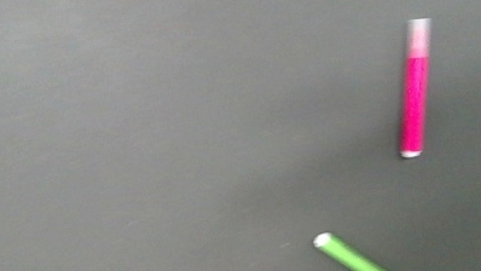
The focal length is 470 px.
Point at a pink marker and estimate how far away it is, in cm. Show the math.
Location: (412, 140)
Endpoints: (411, 157), (420, 18)
Apparent span = sqrt((420 - 411)^2 + (157 - 18)^2) = 139 px
Actual span ≈ 13.2 cm
Distance = focal length * actual span / apparent span = 470 * 13.2 / 139 = 44.6 cm
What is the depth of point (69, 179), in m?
0.47
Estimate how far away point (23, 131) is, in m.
0.46
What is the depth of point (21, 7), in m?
0.42
